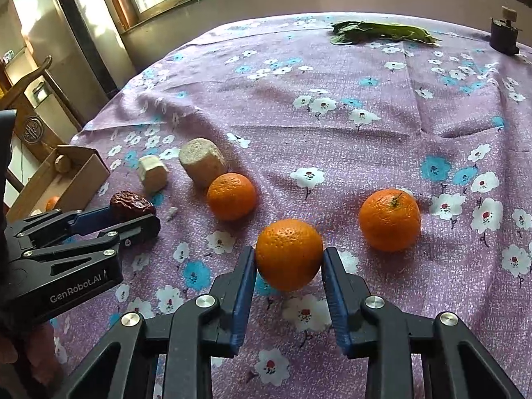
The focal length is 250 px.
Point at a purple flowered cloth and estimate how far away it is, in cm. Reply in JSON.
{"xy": [482, 253], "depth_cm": 10.3}
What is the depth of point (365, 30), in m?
0.34
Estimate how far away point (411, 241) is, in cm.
12.6
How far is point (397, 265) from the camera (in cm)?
13.3
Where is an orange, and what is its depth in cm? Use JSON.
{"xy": [289, 246], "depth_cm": 11.1}
